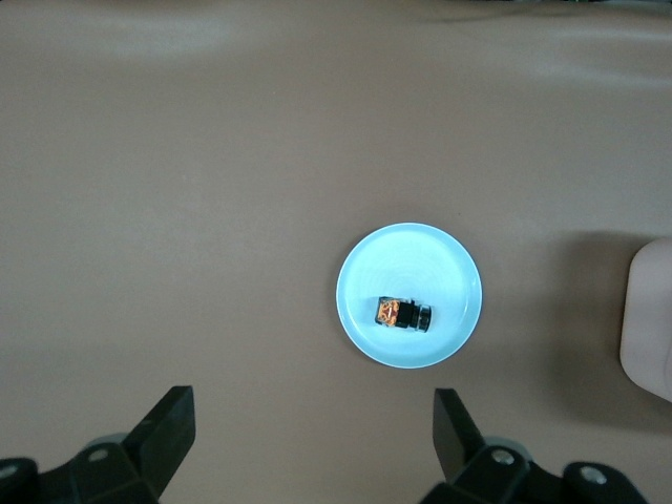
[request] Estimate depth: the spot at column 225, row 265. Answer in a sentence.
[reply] The spot at column 225, row 265 appears at a camera distance of 53.6 cm.
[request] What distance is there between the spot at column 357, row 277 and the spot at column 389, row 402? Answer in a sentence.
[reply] Measured in 3D, the distance from the spot at column 357, row 277 to the spot at column 389, row 402 is 17.0 cm.
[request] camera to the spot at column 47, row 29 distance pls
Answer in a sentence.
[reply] From where the picture was taken, the spot at column 47, row 29 is about 54.1 cm away.
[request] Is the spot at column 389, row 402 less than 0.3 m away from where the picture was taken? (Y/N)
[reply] N
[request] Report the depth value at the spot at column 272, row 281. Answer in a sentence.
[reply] From the viewpoint of this photo, the spot at column 272, row 281 is 53.6 cm away.
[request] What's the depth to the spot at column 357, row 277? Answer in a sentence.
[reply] The range from the camera to the spot at column 357, row 277 is 53.2 cm.
